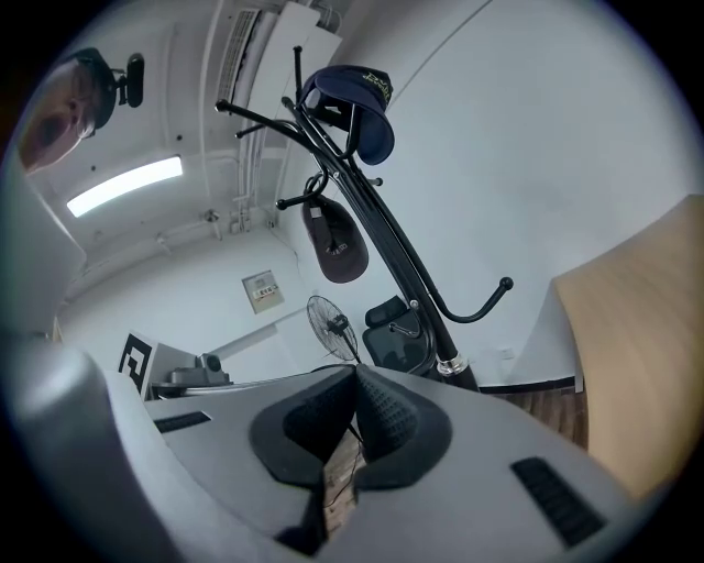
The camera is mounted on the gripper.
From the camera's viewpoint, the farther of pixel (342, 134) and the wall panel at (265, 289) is the wall panel at (265, 289).
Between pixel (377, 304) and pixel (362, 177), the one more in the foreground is pixel (362, 177).
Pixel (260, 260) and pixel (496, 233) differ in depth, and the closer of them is pixel (496, 233).
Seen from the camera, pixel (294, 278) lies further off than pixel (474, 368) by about 5.3 ft.
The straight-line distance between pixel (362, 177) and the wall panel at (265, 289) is 8.2 ft.
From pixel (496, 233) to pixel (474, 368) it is 3.2 ft.
